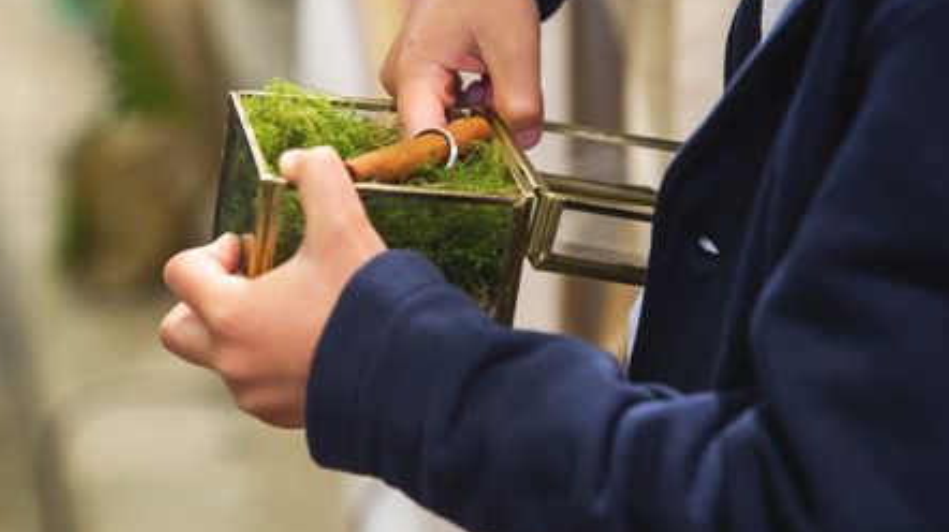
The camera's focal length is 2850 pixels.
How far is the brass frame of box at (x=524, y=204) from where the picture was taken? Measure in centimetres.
79.5 centimetres
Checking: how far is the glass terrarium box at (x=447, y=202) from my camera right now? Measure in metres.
0.787 metres
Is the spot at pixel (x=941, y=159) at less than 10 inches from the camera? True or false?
False
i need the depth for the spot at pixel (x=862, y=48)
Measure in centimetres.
70.2 centimetres
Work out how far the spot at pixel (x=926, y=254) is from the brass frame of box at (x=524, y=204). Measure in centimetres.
14.5 centimetres
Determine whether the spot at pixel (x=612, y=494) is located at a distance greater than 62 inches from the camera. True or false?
False
